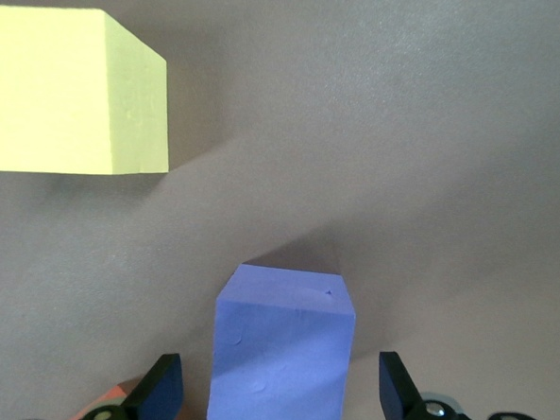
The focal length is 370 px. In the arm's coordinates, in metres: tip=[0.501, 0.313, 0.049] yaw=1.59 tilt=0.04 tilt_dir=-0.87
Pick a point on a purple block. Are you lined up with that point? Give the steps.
Purple block: pixel (284, 328)
Where the gripper would land: (280, 361)
Error right in the picture ≈ 0.003 m
Error up in the picture ≈ 0.018 m
Picture right, in the arm's axes = (cos(yaw), sin(yaw)) = (cos(1.59), sin(1.59)) = (-0.019, 1.000)
Picture up, in the arm's axes = (-sin(yaw), cos(yaw)) = (-1.000, -0.019)
Move = error right · picture right + error up · picture up = 0.003 · (-0.019, 1.000) + 0.018 · (-1.000, -0.019) = (-0.018, 0.003) m
Target = tip + move = (0.501, 0.313) + (-0.018, 0.003) = (0.483, 0.316) m
Distance to move = √((-0.018)² + 0.003²) = 0.018 m
Lined up (within 0.02 m)? 0.018 < 0.02, so yes
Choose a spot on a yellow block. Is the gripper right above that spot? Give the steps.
Yellow block: pixel (85, 109)
Where the gripper would land: (280, 361)
Error right in the picture ≈ -0.071 m
Error up in the picture ≈ 0.109 m
Picture right, in the arm's axes = (cos(yaw), sin(yaw)) = (cos(1.59), sin(1.59)) = (-0.019, 1.000)
Picture up, in the arm's axes = (-sin(yaw), cos(yaw)) = (-1.000, -0.019)
Move = error right · picture right + error up · picture up = -0.071 · (-0.019, 1.000) + 0.109 · (-1.000, -0.019) = (-0.108, -0.073) m
Target = tip + move = (0.501, 0.313) + (-0.108, -0.073) = (0.393, 0.240) m
Distance to move = √((-0.108)² + (-0.073)²) = 0.130 m
Lined up (within 0.02 m)? 0.130 ≥ 0.02, so no
